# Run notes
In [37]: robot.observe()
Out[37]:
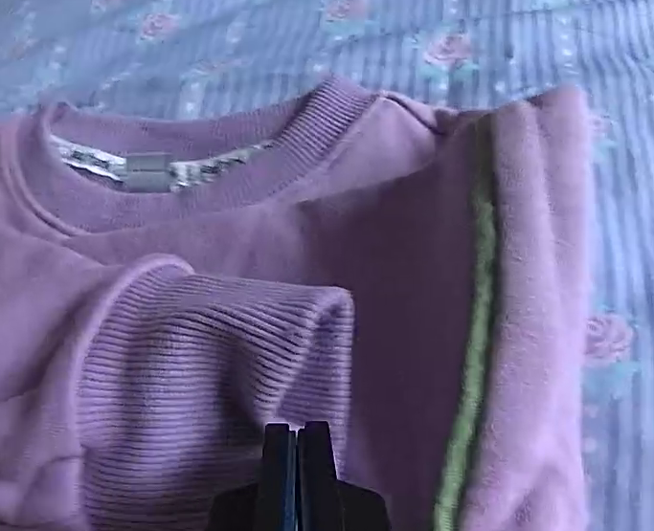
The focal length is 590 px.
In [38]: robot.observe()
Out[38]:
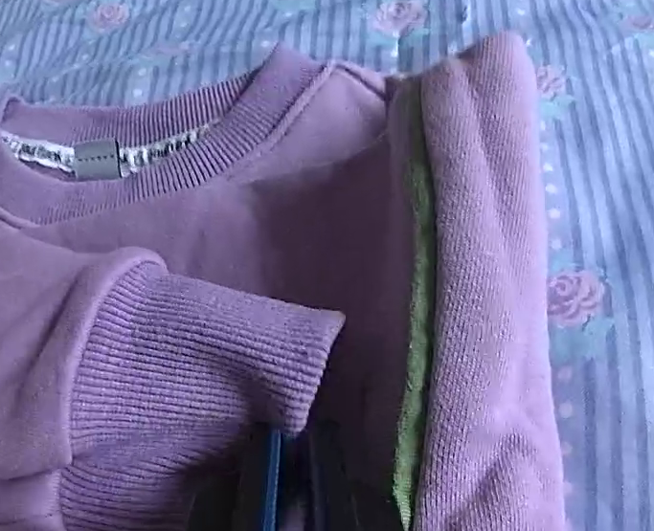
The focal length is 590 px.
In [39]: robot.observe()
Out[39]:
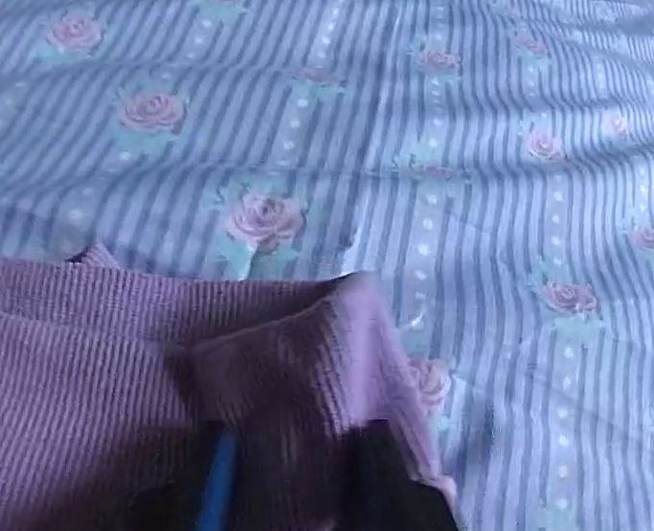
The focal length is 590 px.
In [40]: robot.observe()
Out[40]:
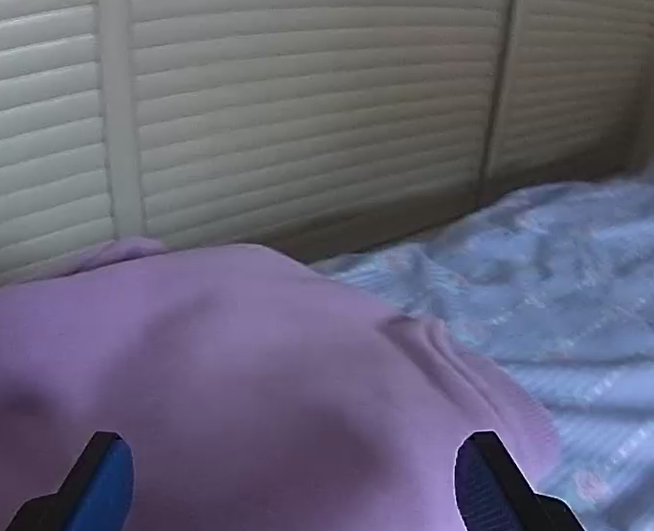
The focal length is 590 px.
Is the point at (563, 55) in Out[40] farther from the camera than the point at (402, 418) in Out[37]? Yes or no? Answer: yes
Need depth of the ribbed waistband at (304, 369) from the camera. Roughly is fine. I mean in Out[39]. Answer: about 5 in
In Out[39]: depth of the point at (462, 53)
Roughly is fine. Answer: about 11 in
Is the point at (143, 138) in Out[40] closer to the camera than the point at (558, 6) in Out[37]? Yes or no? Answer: no
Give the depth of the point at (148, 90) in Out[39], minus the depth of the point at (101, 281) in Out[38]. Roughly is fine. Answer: 3 in
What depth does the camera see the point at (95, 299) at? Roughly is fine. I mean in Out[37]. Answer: about 6 in
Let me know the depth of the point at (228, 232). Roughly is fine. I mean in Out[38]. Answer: about 7 in
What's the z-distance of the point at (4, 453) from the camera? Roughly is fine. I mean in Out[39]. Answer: about 4 in
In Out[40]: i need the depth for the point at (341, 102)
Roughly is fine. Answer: about 41 in
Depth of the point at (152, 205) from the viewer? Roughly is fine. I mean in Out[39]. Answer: about 7 in
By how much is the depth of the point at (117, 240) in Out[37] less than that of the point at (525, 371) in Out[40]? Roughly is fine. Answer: 8 in
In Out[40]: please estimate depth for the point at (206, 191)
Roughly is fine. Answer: about 38 in
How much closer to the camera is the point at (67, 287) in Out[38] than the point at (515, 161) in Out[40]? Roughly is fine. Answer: 53 in
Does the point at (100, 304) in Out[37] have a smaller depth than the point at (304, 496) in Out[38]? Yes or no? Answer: no
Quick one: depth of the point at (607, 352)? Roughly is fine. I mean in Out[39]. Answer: about 7 in
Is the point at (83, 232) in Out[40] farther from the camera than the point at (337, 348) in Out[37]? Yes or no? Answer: yes
